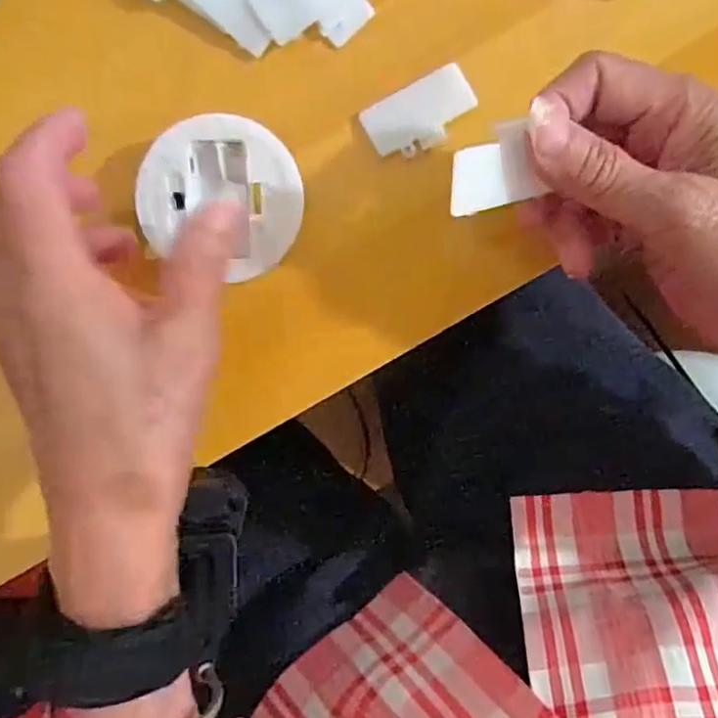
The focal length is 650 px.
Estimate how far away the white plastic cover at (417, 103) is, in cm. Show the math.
Opposite edges: (371, 143), (472, 87)
True size: about 5.0 cm
Size in pixels = sqrt((472 - 371)^2 + (143 - 87)^2) = 115 px
Distance = focal length * true size / size in pixels = 650 * 5.0 / 115 = 28.3 cm
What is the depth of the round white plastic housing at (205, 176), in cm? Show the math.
Opposite edges: (229, 113), (229, 283)
True size: about 7.2 cm
Size in pixels = 283 - 113 = 170 px
Distance = focal length * true size / size in pixels = 650 * 7.2 / 170 = 27.5 cm
